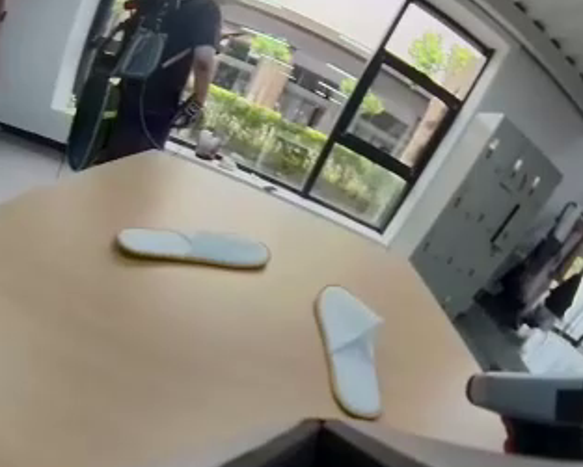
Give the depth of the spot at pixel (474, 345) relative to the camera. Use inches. Approximately 88.4 in
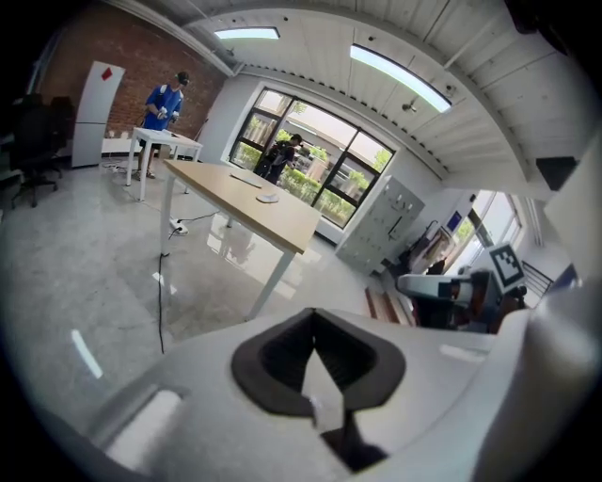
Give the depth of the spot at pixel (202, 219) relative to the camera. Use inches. Approximately 55.0 in
